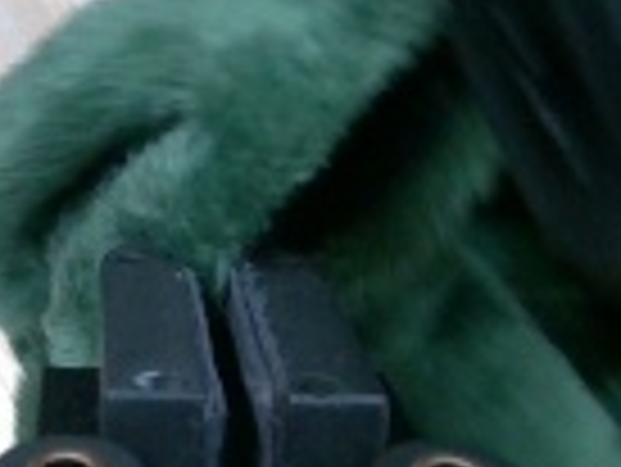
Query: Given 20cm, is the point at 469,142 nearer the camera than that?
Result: Yep.
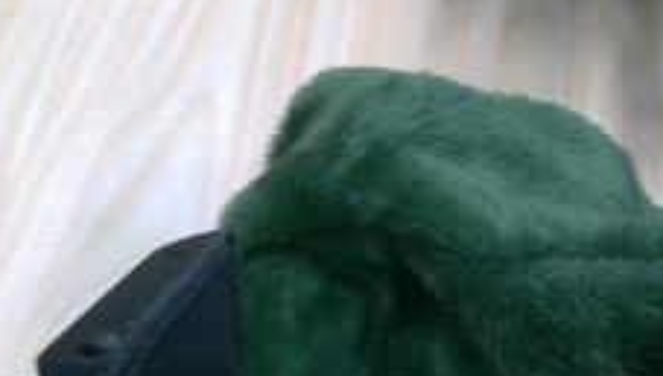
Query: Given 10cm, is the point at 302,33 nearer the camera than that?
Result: Nope.
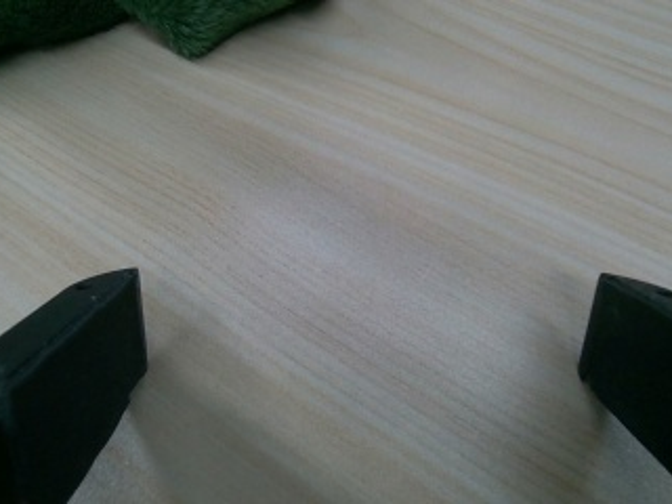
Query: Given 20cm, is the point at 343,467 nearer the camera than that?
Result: Yep.
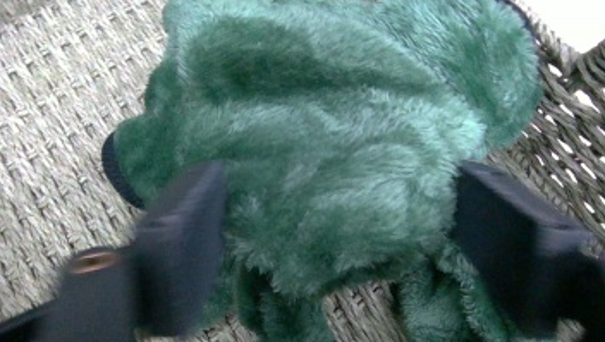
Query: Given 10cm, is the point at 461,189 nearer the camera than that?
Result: Yep.
